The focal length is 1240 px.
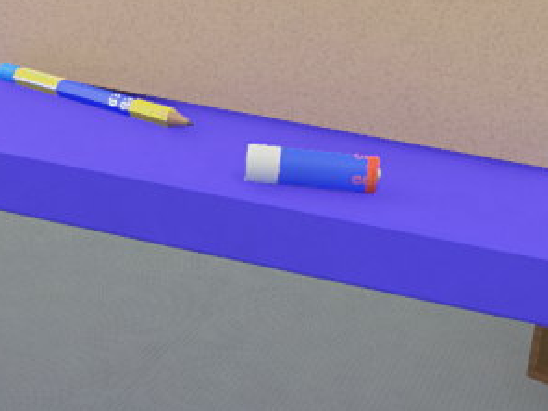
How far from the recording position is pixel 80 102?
55.8 centimetres

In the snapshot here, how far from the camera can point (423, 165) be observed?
1.694ft

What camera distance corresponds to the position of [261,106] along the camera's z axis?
1.826 ft

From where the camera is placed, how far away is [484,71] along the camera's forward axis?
51.8cm

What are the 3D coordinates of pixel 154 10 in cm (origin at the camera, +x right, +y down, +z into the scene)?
(-5.4, -8.9, 56.1)

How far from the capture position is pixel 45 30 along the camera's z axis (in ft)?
1.91

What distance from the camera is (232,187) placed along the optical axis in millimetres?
467

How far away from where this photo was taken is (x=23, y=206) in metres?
0.49

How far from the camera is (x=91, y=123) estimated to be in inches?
20.93

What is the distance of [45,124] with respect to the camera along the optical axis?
0.52 metres
